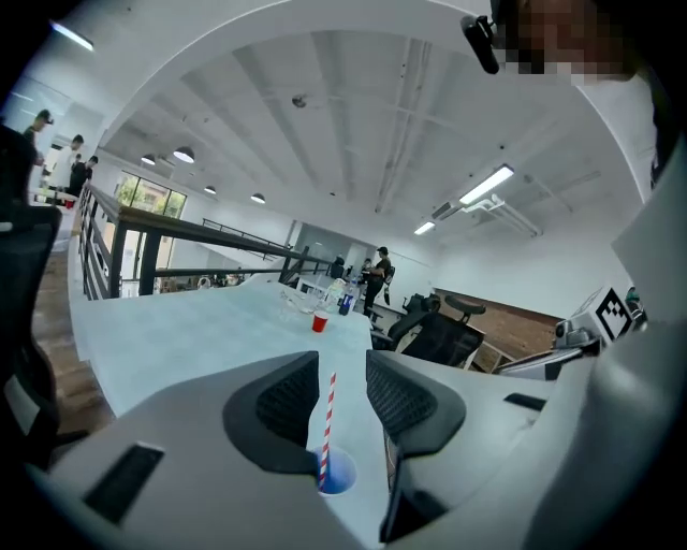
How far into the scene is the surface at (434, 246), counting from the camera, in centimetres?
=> Maybe 574.6 cm.
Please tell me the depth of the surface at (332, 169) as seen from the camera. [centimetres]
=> Depth: 426.5 cm.
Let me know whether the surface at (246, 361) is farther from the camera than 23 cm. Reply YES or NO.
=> YES.
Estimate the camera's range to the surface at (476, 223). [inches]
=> Depth: 120.7 in.
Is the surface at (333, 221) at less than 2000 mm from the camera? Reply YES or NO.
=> NO.
